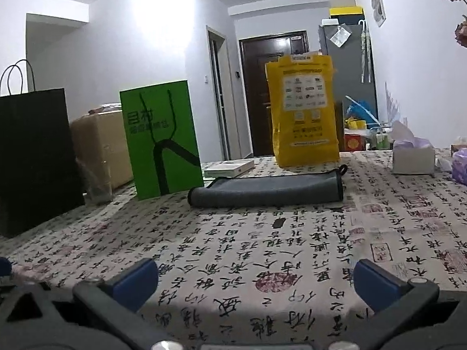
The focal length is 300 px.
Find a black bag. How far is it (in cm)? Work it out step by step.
Location: (293, 189)
Edges: (188, 198), (341, 183)
Apparent size = √((341 - 188)² + (198 - 183)²) = 154 px
Physical size ≈ 29.5 cm
Distance = focal length · physical size / apparent size = 300 · 29.5 / 154 = 57.5 cm
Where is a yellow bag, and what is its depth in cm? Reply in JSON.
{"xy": [300, 82], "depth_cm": 76.5}
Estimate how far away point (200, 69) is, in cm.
346.3
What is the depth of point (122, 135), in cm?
86.0
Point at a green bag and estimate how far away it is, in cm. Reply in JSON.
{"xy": [158, 117], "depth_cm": 68.5}
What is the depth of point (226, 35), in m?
4.414
